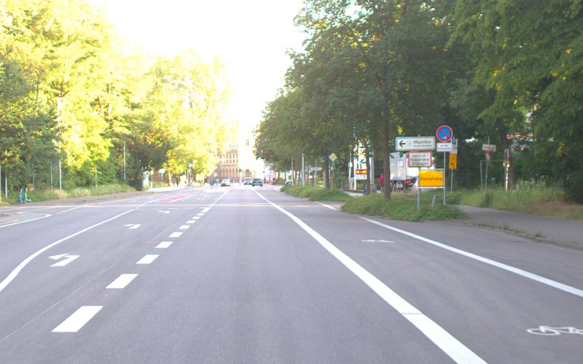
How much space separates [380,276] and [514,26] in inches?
1208

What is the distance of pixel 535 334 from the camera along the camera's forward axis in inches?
584

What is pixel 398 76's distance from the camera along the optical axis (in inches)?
2419

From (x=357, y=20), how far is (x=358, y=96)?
5.24 metres

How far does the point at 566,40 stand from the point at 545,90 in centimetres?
536

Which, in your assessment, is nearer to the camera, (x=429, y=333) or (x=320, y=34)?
(x=429, y=333)

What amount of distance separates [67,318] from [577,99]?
3610 cm

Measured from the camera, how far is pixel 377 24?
62.0 meters

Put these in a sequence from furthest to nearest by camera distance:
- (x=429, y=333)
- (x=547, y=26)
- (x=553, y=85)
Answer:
1. (x=553, y=85)
2. (x=547, y=26)
3. (x=429, y=333)

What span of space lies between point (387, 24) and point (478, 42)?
405 centimetres

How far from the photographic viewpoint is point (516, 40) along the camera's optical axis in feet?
169

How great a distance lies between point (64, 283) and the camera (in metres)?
21.2

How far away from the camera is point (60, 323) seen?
49.7 feet

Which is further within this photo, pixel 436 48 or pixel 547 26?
pixel 436 48

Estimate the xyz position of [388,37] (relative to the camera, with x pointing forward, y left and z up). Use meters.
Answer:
(59.97, -3.83, 5.63)

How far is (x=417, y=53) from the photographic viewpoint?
6069 cm

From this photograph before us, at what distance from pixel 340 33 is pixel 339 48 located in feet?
4.30

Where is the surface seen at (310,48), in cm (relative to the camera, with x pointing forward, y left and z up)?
(6203, -77, 538)

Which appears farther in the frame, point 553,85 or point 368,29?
point 368,29

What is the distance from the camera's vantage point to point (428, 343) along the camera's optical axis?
1378cm

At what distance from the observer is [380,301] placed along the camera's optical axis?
59.5ft

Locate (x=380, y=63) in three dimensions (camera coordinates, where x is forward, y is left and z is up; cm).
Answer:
(6523, -382, 506)

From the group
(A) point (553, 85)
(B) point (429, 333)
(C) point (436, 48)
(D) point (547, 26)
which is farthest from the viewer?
(C) point (436, 48)
